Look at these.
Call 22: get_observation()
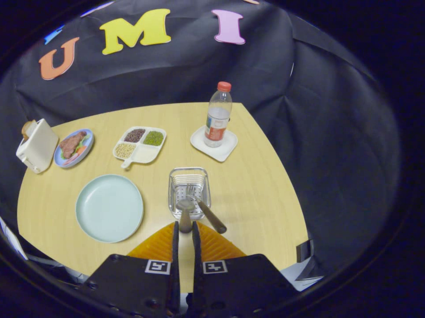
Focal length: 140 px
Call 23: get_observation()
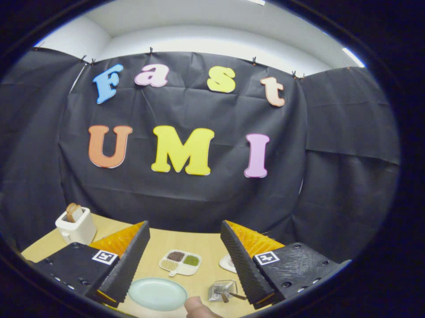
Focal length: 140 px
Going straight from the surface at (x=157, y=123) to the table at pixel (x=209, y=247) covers 813 millimeters.
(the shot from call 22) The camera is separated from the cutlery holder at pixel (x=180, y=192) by 311 millimeters.
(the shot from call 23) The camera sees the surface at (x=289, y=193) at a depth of 864 millimeters.
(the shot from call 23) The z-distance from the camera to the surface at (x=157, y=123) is 746 millimeters.
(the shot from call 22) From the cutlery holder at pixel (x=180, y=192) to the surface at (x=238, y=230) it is 169 millimeters.
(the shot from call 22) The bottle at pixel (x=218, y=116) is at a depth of 333 millimeters.
